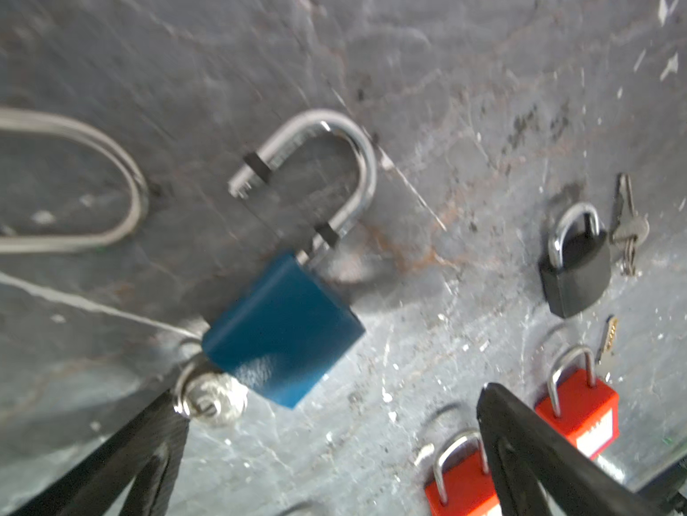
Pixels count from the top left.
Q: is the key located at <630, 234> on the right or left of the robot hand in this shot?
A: Right
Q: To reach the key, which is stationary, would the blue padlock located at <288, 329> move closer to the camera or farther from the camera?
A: Farther
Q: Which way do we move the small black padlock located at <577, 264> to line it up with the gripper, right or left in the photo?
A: Left
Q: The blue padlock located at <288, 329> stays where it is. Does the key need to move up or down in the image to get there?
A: Down
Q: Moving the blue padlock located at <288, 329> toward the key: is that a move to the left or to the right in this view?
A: Right
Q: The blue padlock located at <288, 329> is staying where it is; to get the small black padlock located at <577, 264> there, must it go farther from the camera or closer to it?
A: Closer
